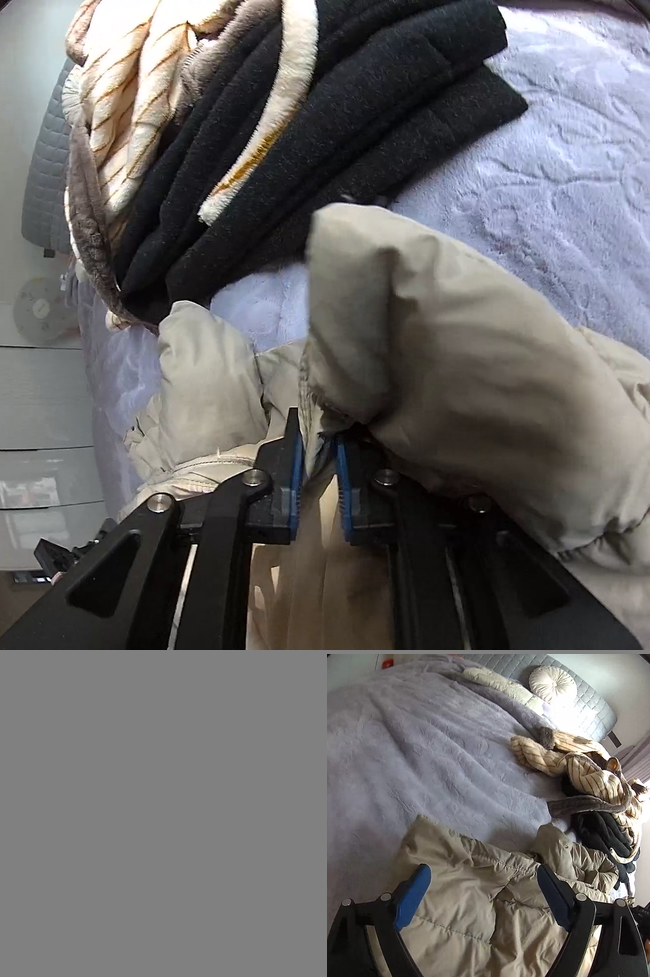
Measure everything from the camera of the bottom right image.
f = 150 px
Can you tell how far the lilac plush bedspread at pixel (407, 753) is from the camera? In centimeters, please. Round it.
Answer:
24
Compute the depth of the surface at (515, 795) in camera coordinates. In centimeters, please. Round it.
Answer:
31
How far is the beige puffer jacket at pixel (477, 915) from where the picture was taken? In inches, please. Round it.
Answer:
5
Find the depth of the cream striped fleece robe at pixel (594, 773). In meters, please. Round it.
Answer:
0.30
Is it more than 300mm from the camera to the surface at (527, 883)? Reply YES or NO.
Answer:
NO
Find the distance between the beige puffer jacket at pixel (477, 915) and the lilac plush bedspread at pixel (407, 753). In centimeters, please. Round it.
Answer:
28
